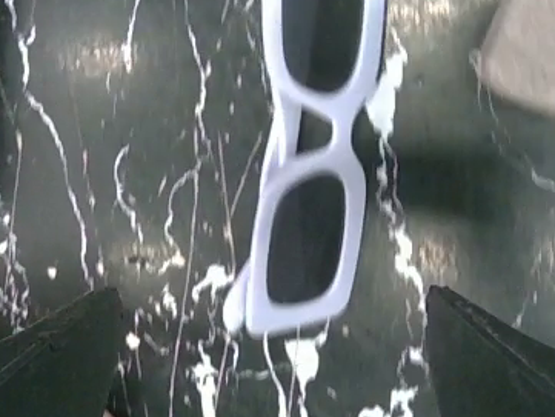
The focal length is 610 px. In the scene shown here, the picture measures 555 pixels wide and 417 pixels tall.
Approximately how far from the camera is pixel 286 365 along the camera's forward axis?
249 mm

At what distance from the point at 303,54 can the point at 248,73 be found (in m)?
0.022

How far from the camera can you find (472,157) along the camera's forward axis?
0.673 feet

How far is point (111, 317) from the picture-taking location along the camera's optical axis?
137mm

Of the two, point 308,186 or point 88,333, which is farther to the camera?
point 308,186

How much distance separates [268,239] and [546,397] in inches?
4.96

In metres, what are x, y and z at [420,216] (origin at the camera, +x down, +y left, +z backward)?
(0.003, -0.051, -0.216)

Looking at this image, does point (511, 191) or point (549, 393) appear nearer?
point (549, 393)

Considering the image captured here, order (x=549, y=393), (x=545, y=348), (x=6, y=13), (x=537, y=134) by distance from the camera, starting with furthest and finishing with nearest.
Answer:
(x=6, y=13) > (x=537, y=134) > (x=545, y=348) > (x=549, y=393)

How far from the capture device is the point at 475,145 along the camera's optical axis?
20.4 cm

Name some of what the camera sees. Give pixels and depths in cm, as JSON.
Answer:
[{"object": "white sunglasses", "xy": [315, 110], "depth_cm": 19.2}]

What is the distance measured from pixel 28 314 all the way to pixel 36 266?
0.027 meters

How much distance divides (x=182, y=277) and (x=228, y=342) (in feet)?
0.111

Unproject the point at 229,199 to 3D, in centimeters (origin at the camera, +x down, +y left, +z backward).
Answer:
(-0.4, 1.9, -23.8)

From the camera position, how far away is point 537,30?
0.518ft

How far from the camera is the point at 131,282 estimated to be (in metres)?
0.263

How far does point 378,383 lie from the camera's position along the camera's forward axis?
0.781ft

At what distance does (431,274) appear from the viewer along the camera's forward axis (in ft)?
0.721
